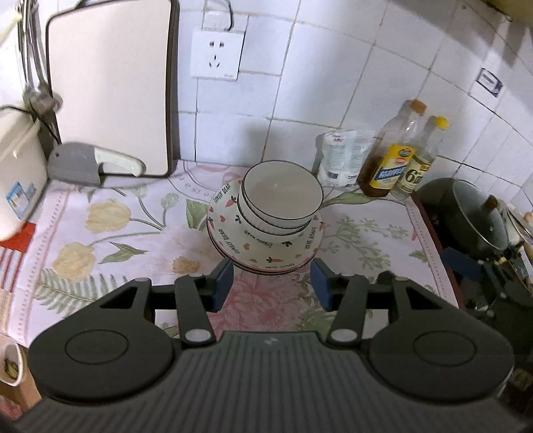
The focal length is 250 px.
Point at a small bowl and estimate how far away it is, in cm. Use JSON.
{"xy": [282, 193], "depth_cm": 37.1}
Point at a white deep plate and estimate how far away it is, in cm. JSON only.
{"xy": [254, 254], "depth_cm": 39.0}
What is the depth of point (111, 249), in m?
0.36
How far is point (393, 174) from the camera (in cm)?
52.3
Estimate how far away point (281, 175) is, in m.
0.39
